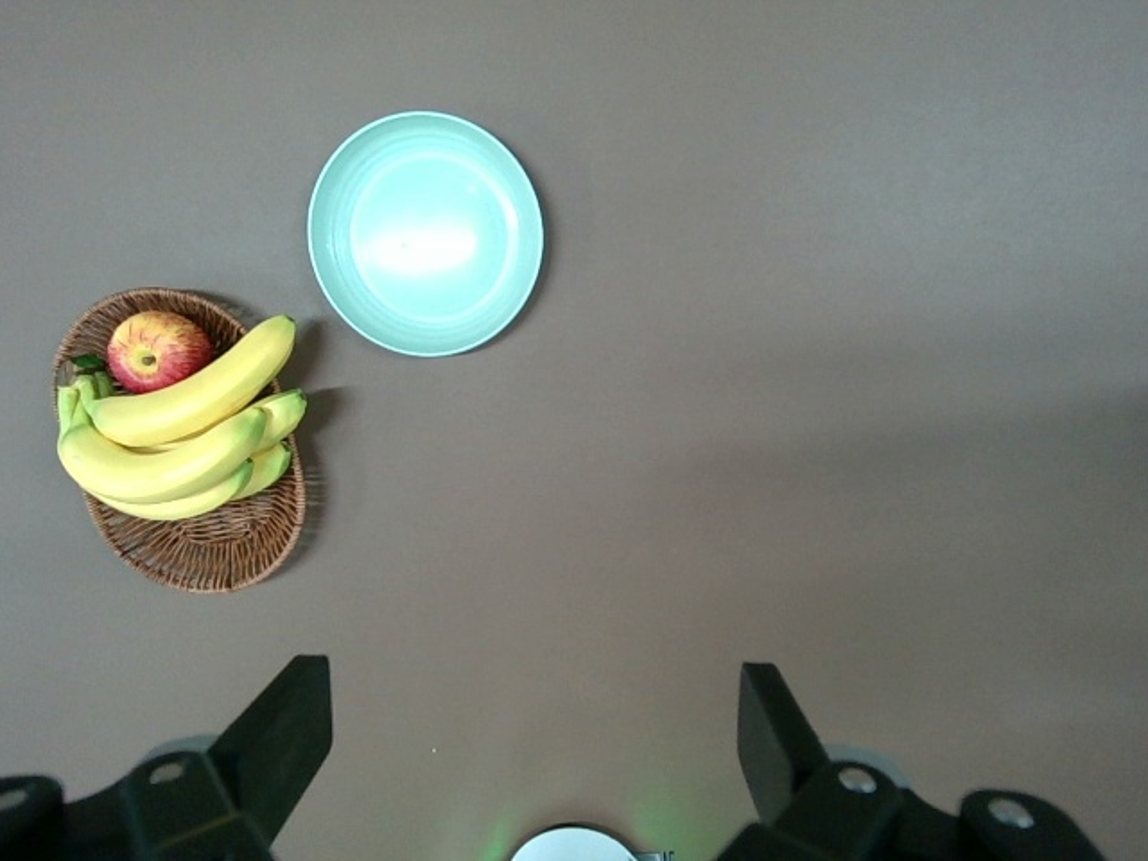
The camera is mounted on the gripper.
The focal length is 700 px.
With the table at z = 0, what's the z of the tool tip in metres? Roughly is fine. Around 0.48m.
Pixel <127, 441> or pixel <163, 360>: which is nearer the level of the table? Pixel <163, 360>.
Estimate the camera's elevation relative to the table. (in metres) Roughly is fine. Around 0.62m.
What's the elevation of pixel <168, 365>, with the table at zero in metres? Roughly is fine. Around 0.07m.
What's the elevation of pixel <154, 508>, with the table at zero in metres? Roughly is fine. Around 0.09m.
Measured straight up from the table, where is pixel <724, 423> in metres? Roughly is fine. Around 0.00m.
